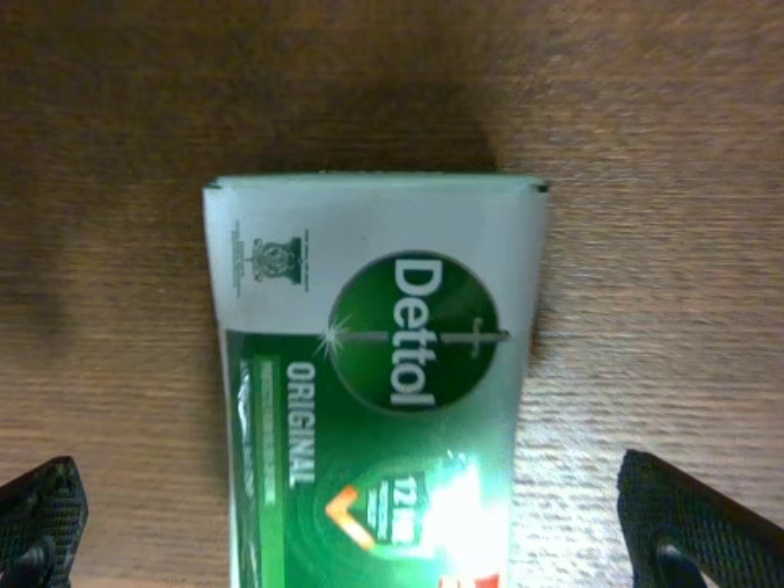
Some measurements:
* **the green Dettol soap bar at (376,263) from fingertips, gripper axes:** Right: 0.3 inches / up: 1.6 inches / forward: 0.3 inches
